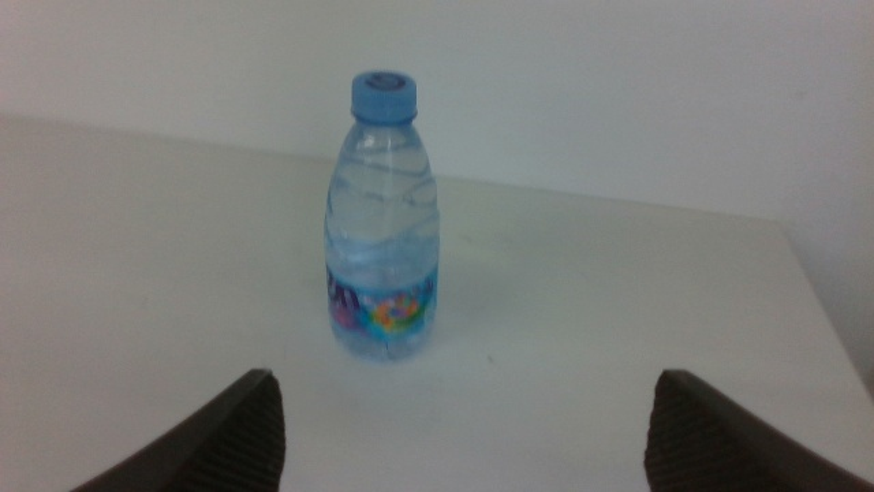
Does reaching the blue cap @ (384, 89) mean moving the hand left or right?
My answer: left.
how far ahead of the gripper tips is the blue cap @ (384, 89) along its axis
It's 20.9 centimeters.
